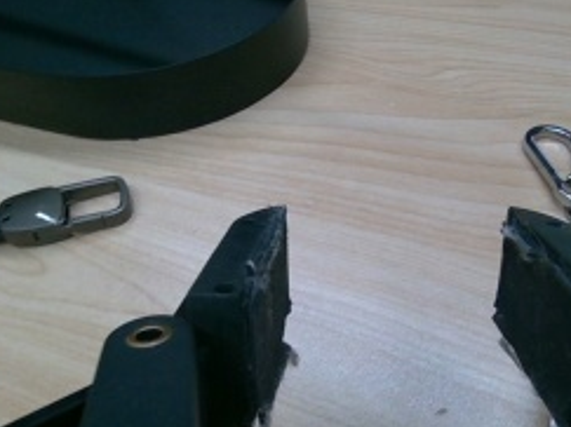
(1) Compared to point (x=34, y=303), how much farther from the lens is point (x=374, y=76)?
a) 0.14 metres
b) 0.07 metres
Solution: b)
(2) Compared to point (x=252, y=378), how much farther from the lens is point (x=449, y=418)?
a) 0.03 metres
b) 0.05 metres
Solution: b)
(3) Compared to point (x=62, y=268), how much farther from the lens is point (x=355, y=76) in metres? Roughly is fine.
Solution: 0.06 metres
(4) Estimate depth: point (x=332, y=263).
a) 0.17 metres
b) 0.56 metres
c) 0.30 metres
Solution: a)
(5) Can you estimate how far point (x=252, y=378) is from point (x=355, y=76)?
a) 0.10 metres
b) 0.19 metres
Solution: b)
